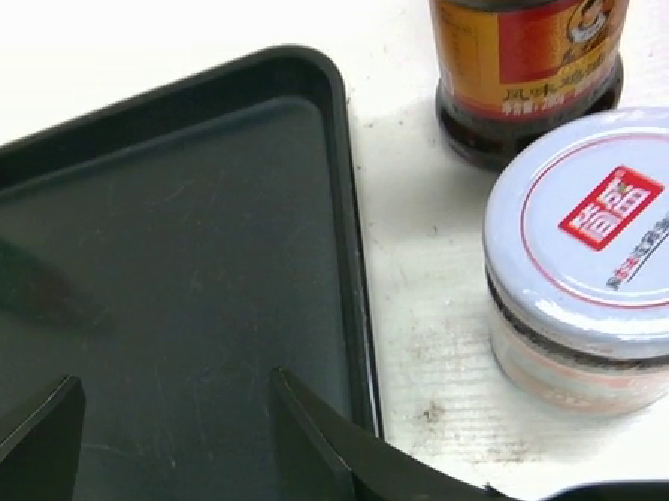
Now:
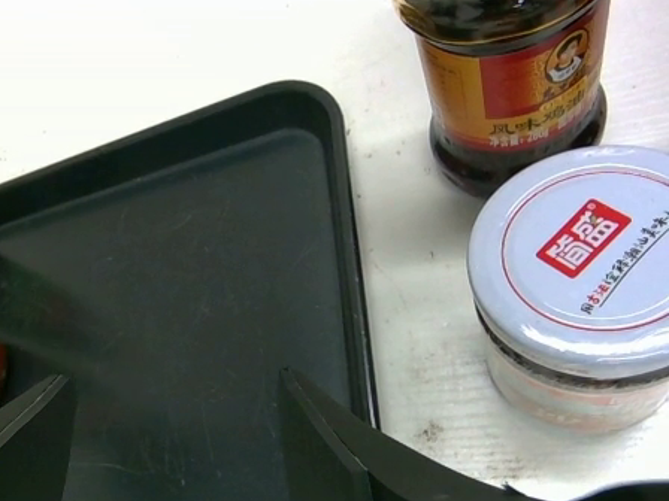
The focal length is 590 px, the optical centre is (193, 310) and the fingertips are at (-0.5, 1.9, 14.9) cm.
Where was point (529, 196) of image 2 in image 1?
[551, 162]
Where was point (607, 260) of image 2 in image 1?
[637, 232]
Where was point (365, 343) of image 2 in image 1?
[365, 321]
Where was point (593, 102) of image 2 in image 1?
[612, 67]
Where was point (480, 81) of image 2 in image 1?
[496, 40]
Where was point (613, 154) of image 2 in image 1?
[643, 117]
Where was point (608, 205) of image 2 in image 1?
[639, 171]
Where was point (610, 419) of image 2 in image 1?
[621, 402]
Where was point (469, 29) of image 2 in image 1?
out of view
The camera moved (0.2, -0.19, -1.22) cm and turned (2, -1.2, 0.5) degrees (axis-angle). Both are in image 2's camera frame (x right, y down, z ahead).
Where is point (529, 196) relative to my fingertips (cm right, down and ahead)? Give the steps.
In image 1: (551, 162)
Lens distortion: small
Without the rotation = (551, 162) rotated by (-2, 1.2, -0.5) degrees = (564, 179)
Parallax in x = 564 - 529 = 35 px
Pixels from centre = 564 - 193 = 371 px
Depth = (focal length * move right - pixels from centre * move ahead) / parallax = (590 * 0.2 - 371 * (-1.22)) / 35 = (118 - (-452.62)) / 35 = 570.62 / 35 = 16.3 cm
Right of the camera = (x - centre x) * depth / focal length = (529 - 193) * 16.3 / 590 = 9.3 cm
Down from the camera = (y - centre y) * depth / focal length = (196 - 310) * 16.3 / 590 = -3.1 cm
From the fingertips = (right, down, depth) - fingertips = (9.3, -3.1, 16.3) - (-0.5, 1.9, 14.9) = (9.8, -5.0, 1.4) cm
Is that point where the fingertips would close? no
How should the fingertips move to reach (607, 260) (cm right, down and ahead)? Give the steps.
In image 1: (637, 232)
Lens distortion: small
Without the rotation = (637, 232) rotated by (-2, 1.2, -0.5) degrees = (654, 248)
Parallax in x = 654 - 607 = 47 px
Pixels from centre = 654 - 193 = 461 px
Depth = (focal length * move right - pixels from centre * move ahead) / parallax = (590 * 0.2 - 461 * (-1.22)) / 47 = (118 - (-562.42)) / 47 = 680.42 / 47 = 14.5 cm
Right of the camera = (x - centre x) * depth / focal length = (607 - 193) * 14.5 / 590 = 10.2 cm
Down from the camera = (y - centre y) * depth / focal length = (260 - 310) * 14.5 / 590 = -1.2 cm
From the fingertips = (right, down, depth) - fingertips = (10.2, -1.2, 14.5) - (-0.5, 1.9, 14.9) = (10.7, -3.1, -0.4) cm
Is that point where the fingertips would close? no
